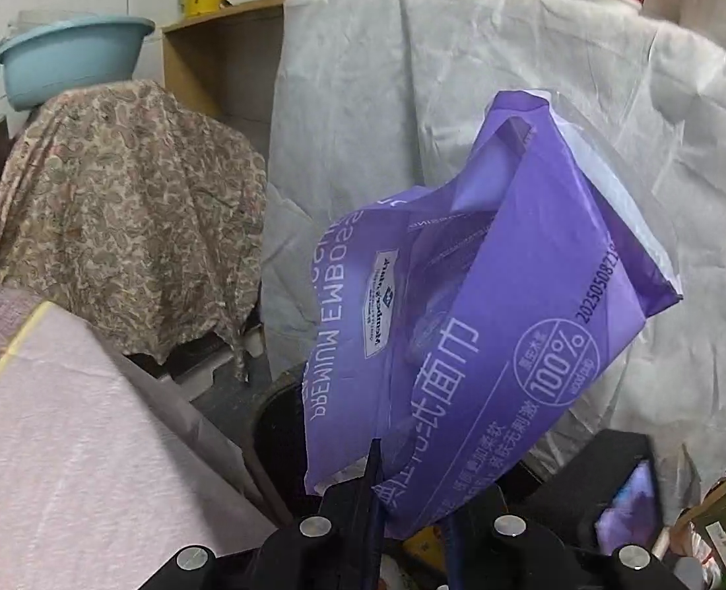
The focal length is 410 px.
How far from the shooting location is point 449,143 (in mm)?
360

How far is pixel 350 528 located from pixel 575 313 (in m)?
0.06

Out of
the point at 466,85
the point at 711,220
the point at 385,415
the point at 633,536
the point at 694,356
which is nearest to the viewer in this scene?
the point at 385,415

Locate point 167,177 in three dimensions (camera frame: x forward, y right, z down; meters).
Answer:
(0.661, -0.361, -0.222)

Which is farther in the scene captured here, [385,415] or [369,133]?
[369,133]

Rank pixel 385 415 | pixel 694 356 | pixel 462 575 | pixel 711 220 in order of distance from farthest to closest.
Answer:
pixel 694 356 → pixel 711 220 → pixel 385 415 → pixel 462 575

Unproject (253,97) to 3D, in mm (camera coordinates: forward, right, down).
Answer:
(979, -305, -538)

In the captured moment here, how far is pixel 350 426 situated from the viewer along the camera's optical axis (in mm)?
98

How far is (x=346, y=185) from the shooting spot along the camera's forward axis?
1.667 ft

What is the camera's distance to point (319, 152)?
0.51 metres

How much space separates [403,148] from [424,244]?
0.39m

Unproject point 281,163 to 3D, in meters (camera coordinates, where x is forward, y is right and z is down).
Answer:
(0.584, -0.126, -0.199)

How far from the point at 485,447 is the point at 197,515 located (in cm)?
12.8

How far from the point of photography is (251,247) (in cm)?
88.0

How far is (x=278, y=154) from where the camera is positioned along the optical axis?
0.58 metres

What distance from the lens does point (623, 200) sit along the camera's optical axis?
0.06 m

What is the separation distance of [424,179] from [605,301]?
0.39 meters

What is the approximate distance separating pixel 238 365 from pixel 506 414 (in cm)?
96.6

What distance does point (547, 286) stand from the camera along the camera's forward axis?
0.06 m

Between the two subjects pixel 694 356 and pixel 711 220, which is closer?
pixel 711 220

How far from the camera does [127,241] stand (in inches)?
25.21

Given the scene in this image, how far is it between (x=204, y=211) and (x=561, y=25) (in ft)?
2.25
